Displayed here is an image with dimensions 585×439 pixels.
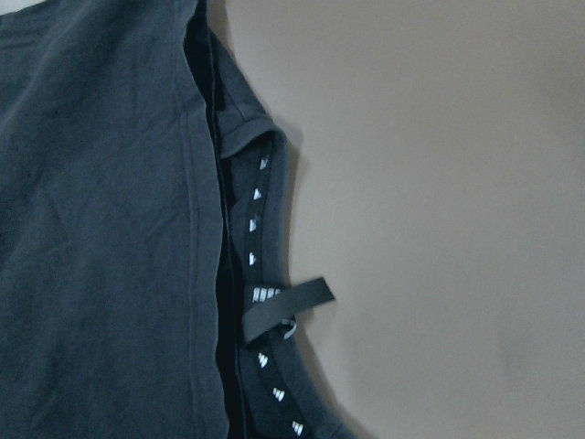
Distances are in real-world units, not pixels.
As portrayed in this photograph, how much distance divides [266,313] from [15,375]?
0.159m

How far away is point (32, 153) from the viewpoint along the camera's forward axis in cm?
28.9

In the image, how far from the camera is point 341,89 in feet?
0.901

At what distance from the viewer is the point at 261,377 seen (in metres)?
0.224

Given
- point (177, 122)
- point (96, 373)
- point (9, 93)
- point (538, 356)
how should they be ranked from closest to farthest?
point (538, 356) < point (96, 373) < point (177, 122) < point (9, 93)

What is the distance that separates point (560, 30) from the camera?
25.2 cm

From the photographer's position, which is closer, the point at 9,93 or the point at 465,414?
the point at 465,414

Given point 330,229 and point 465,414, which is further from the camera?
point 330,229

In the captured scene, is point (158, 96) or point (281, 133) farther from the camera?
point (158, 96)

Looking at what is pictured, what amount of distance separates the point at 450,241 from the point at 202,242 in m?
0.141

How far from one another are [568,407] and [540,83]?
0.574ft

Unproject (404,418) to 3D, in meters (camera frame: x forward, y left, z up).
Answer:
(0.213, -0.056, -0.101)

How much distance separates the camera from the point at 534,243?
0.222 meters

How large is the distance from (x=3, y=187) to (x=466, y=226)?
299mm

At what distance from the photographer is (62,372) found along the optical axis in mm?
245

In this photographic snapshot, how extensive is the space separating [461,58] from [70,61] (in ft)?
0.864

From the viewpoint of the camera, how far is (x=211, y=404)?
221 millimetres

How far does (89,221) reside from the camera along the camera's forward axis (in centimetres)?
27.2

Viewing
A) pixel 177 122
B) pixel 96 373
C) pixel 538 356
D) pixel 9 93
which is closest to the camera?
pixel 538 356

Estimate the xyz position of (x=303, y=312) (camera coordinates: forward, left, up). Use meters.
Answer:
(0.240, -0.005, -0.053)

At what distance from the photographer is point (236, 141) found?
0.872 feet

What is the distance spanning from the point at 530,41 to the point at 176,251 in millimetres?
248

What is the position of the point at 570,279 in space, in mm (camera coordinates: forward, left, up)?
(213, -140, -31)
